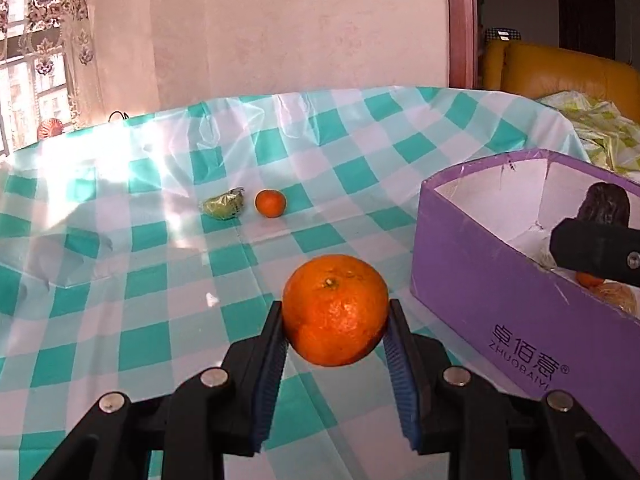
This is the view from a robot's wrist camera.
[request] Raising the minimum range of a depth filter until one of the orange located at [334, 299] or the fruit located at [271, 201] is dropped, which goes first?
[reply] the orange
[request] If you moved straight from the lens to each object at the same pace, which trip, to the fruit located at [271, 201] or the orange located at [334, 299], would be slower?
[reply] the fruit
